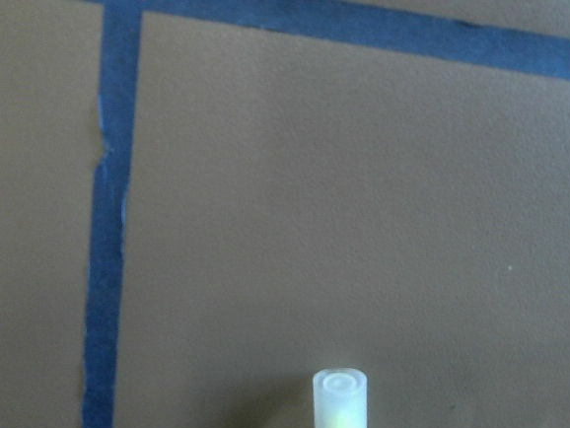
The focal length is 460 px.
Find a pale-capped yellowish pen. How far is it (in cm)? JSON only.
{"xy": [341, 425], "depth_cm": 13.5}
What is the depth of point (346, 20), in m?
0.120
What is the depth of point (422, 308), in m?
0.137
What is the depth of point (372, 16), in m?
0.120
